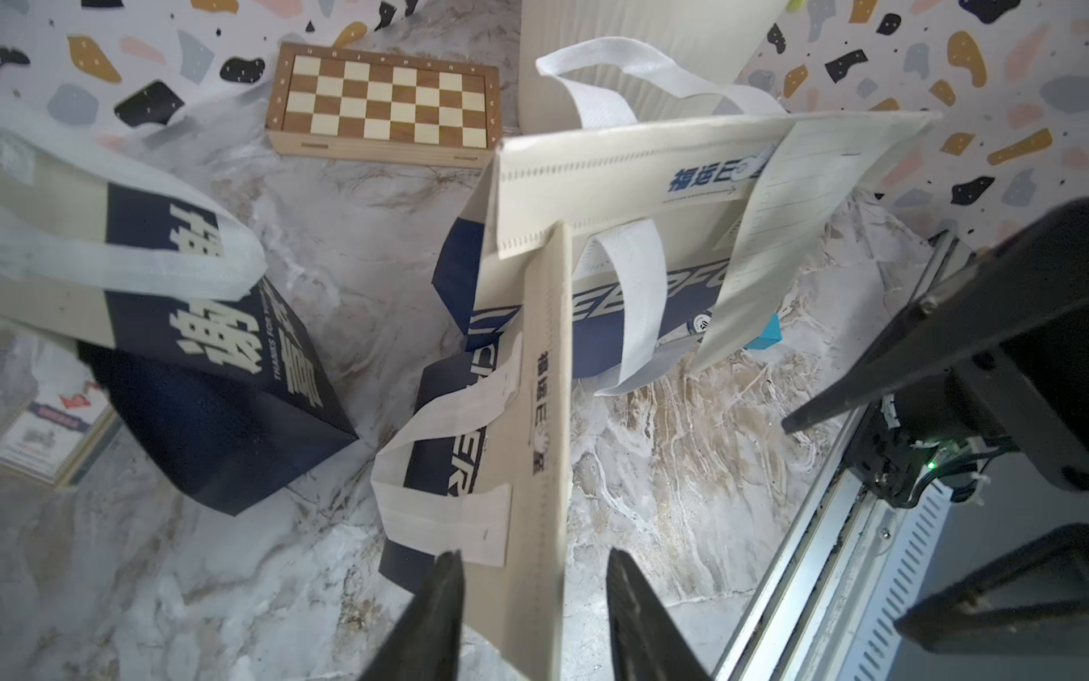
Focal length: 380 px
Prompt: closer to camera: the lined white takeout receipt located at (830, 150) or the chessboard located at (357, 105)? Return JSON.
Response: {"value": "lined white takeout receipt"}

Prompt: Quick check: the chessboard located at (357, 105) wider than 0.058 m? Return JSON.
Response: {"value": true}

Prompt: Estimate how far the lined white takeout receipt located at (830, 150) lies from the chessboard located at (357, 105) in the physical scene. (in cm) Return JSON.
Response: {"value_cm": 43.1}

